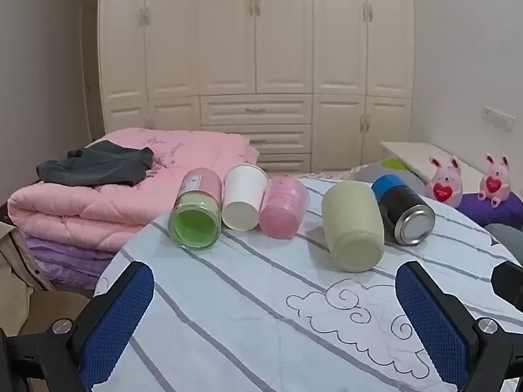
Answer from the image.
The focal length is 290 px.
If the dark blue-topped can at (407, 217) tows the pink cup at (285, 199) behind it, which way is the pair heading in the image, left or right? Right.
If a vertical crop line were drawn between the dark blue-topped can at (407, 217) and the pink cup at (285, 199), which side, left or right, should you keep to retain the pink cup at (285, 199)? Left.
